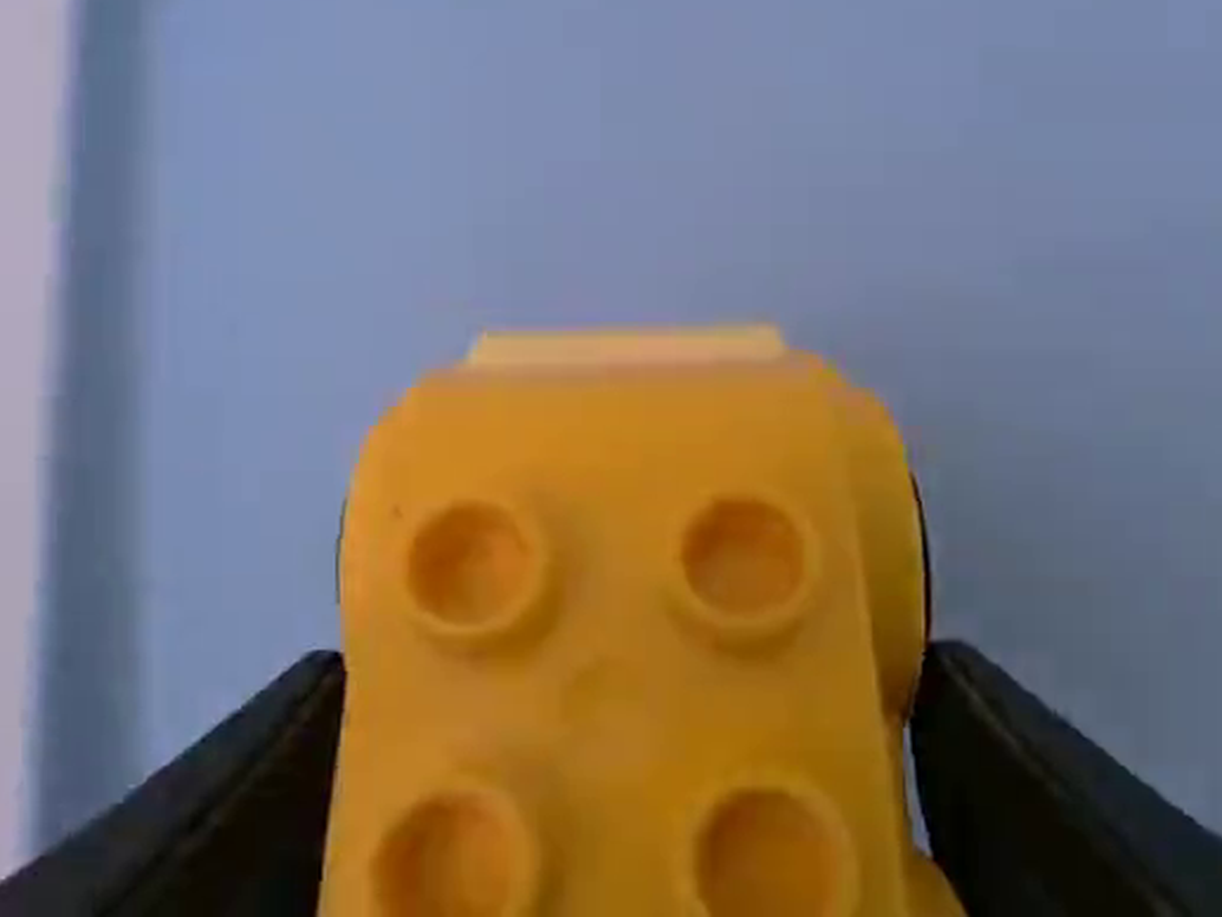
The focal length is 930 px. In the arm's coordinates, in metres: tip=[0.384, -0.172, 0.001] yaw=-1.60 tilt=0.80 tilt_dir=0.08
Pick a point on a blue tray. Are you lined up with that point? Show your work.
Blue tray: pixel (476, 64)
Spot straight below the gripper: (647, 700)
Offset right in the picture ≈ -0.034 m
Offset up in the picture ≈ 0.106 m
Picture right, in the arm's axes = (cos(yaw), sin(yaw)) = (cos(-1.60), sin(-1.60)) = (-0.029, -1.000)
Picture up, in the arm's axes = (-sin(yaw), cos(yaw)) = (1.000, -0.029)
Move = offset right * picture right + offset up * picture up = -0.034 * (-0.029, -1.000) + 0.106 * (1.000, -0.029) = (0.107, 0.031) m
Target = tip + move = (0.384, -0.172) + (0.107, 0.031) = (0.491, -0.141) m
Distance to move = sqrt(0.107^2 + 0.031^2) = 0.111 m
Lined up (within 0.02 m)? 0.111 >= 0.02, so no
